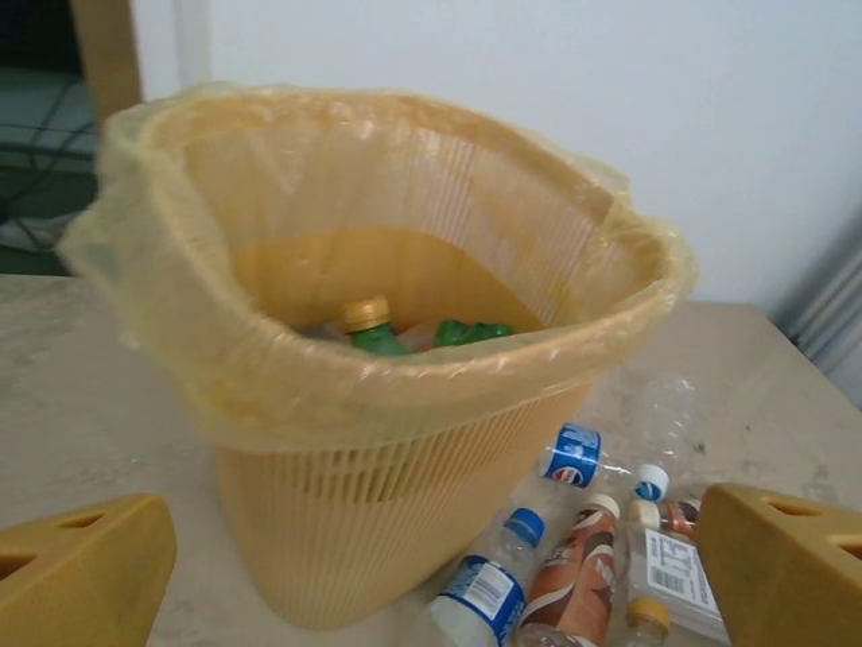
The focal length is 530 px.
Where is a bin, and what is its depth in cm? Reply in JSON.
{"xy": [259, 209], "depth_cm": 35.8}
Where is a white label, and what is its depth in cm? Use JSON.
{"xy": [489, 589], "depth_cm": 37.1}
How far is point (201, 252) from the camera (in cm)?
19.6
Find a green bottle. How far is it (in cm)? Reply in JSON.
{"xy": [367, 317], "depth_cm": 34.2}
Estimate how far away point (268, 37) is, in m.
0.50
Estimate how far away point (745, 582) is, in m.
0.08
